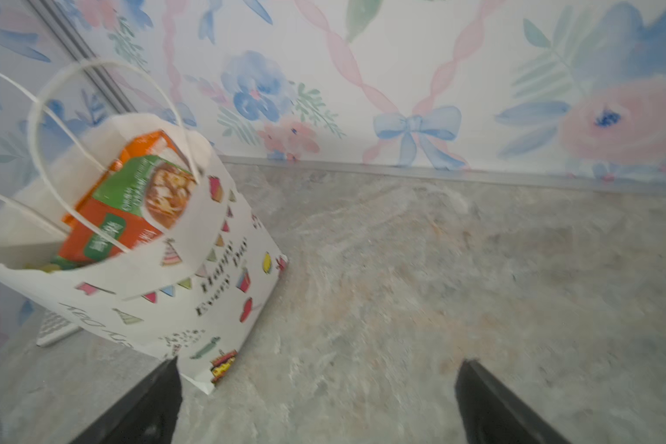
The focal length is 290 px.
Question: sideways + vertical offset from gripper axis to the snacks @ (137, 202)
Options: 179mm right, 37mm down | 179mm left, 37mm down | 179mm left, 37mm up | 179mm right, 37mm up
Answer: 179mm left, 37mm down

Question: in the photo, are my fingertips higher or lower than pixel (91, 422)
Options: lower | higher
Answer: higher

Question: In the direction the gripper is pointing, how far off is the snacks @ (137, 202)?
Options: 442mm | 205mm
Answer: 205mm

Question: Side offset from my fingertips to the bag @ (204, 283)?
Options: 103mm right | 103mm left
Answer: 103mm left

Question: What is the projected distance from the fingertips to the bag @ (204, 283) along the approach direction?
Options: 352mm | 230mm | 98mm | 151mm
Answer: 151mm

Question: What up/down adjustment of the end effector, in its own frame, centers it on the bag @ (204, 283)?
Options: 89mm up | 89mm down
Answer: 89mm down

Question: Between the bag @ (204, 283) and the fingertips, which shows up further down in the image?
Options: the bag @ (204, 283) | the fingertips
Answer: the fingertips

